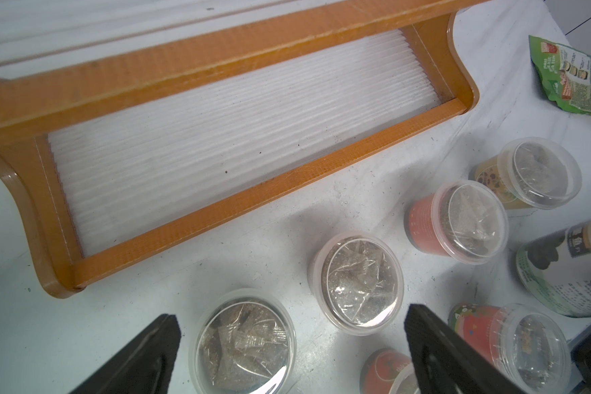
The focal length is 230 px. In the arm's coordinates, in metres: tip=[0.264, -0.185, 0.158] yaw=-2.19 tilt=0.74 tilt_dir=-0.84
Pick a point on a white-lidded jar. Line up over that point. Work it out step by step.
White-lidded jar: at (356, 283)
Going straight down, the gripper lands at: (249, 280)
Error right in the picture: about 0.086 m
Error up in the picture: about 0.002 m
Picture right, in the arm's axes = (cos(yaw), sin(yaw)) = (cos(-2.19), sin(-2.19)) = (-0.580, -0.814)
Picture up, in the arm's axes = (-sin(yaw), cos(yaw)) = (0.814, -0.580)
Move = error right * picture right + error up * picture up = 0.086 * (-0.580, -0.814) + 0.002 * (0.814, -0.580) = (-0.048, -0.071) m
Target = tip + move = (0.264, -0.185) + (-0.048, -0.071) = (0.216, -0.256) m
Length of the move = sqrt((-0.048)^2 + (-0.071)^2) = 0.086 m
Lined up to begin with (within 0.02 m)? 0.086 >= 0.02, so no
